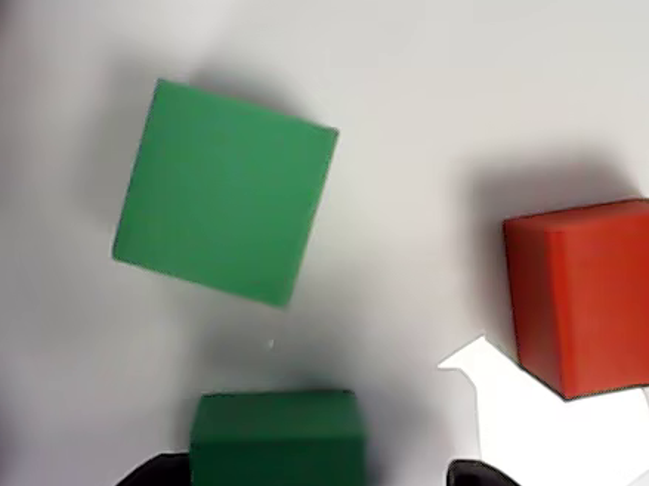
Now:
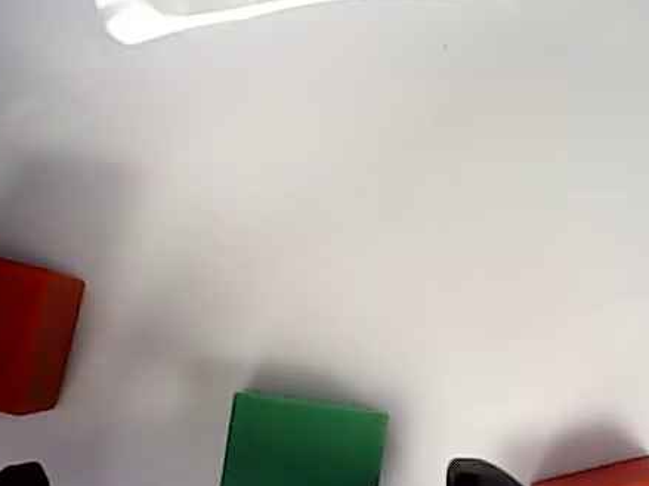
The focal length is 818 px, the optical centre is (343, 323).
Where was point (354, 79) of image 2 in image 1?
out of view
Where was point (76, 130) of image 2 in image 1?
out of view
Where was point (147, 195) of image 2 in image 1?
out of view
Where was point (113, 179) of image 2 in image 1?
out of view
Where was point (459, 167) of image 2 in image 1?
out of view
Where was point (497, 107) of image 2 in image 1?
out of view
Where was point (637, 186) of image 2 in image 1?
out of view
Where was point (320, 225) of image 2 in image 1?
out of view
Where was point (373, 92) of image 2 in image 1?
out of view
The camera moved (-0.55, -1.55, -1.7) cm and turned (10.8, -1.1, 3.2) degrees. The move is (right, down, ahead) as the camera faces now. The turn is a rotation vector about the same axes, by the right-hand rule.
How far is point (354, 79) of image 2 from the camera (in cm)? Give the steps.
In image 1: out of view, so can't triangulate
Depth by eye ≈ 12.9 cm
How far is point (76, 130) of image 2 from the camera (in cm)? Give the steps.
In image 1: out of view, so can't triangulate
Depth by eye ≈ 12.4 cm
